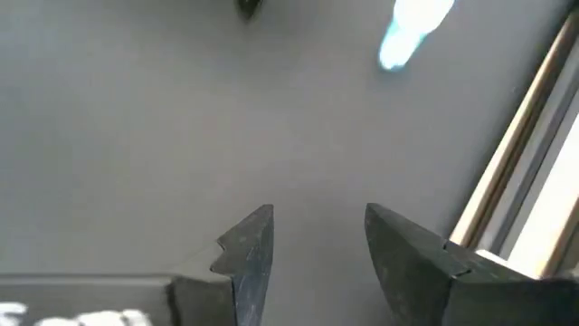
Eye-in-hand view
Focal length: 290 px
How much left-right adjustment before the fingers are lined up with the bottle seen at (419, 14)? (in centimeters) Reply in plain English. Laterally, the bottle seen at (419, 14) lies away from the gripper tips by 5.8 cm right.
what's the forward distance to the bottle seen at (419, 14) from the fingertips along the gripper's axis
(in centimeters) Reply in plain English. Moving straight along its axis, the tool tip reaches the level of the bottle seen at (419, 14) after 7.9 cm.
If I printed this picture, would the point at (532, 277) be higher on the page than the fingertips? No.
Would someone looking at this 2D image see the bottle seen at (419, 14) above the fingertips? Yes.
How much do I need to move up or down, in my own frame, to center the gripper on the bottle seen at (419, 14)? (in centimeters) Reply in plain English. From the hand camera's perspective, the bottle seen at (419, 14) is offset from the gripper centerline by 7.6 cm up.
